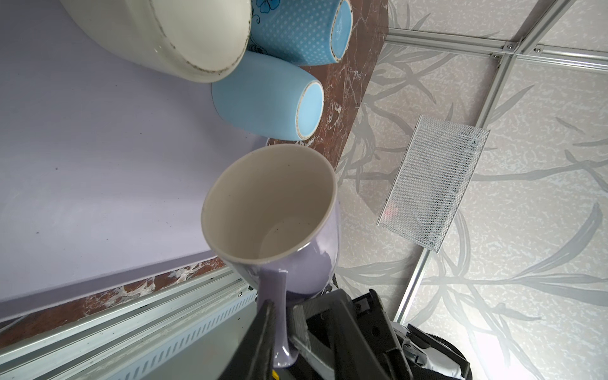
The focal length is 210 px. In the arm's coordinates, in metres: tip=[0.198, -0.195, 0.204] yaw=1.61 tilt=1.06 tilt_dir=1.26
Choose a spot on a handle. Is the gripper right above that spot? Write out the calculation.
Handle: at (273, 280)
Where the gripper would land: (85, 165)
Error right in the picture ≈ 0.008 m
Error up in the picture ≈ -0.007 m
Picture right, in the arm's axes = (cos(yaw), sin(yaw)) = (cos(1.61), sin(1.61)) = (-0.039, 0.999)
Picture up, in the arm's axes = (-sin(yaw), cos(yaw)) = (-0.999, -0.039)
Move = error right × picture right + error up × picture up = 0.008 × (-0.039, 0.999) + (-0.007) × (-0.999, -0.039) = (0.007, 0.008) m
Target = tip + move = (0.198, -0.195) + (0.007, 0.008) = (0.205, -0.187) m
Length of the move = √(0.007² + 0.008²) = 0.011 m
Lined up (within 0.02 m)? 0.011 < 0.02, so yes
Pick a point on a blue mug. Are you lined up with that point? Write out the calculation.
Blue mug: at (269, 97)
Where the gripper would land: (85, 165)
Error right in the picture ≈ 0.136 m
Error up in the picture ≈ 0.019 m
Picture right, in the arm's axes = (cos(yaw), sin(yaw)) = (cos(1.61), sin(1.61)) = (-0.039, 0.999)
Picture up, in the arm's axes = (-sin(yaw), cos(yaw)) = (-0.999, -0.039)
Move = error right × picture right + error up × picture up = 0.136 × (-0.039, 0.999) + 0.019 × (-0.999, -0.039) = (-0.024, 0.135) m
Target = tip + move = (0.198, -0.195) + (-0.024, 0.135) = (0.174, -0.060) m
Length of the move = √((-0.024)² + 0.135²) = 0.137 m
Lined up (within 0.02 m)? 0.137 ≥ 0.02, so no
